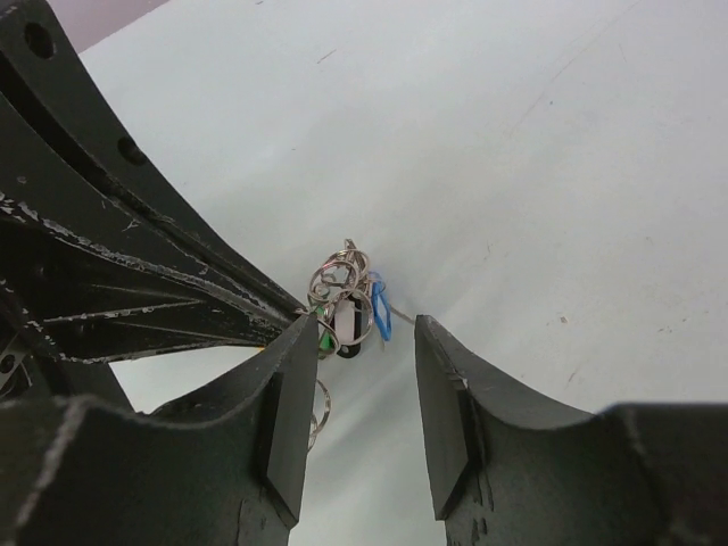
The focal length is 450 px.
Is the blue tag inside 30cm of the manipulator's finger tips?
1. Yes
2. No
1. Yes

